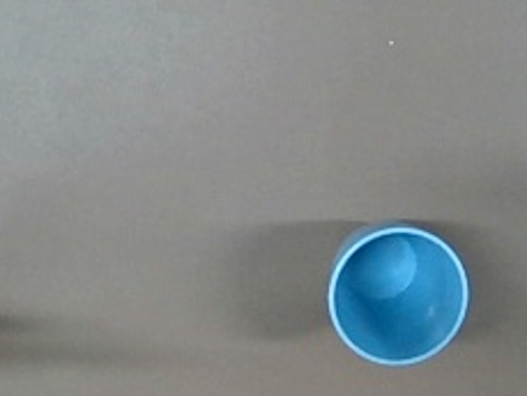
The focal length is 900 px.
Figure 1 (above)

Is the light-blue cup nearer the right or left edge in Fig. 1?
right
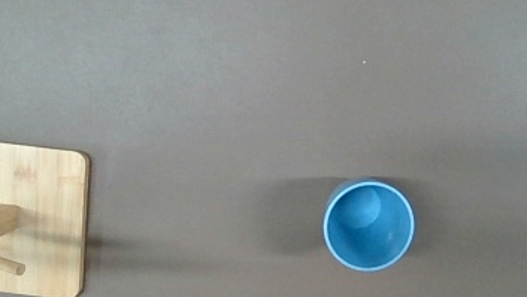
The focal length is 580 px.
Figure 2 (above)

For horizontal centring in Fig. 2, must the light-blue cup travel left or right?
left
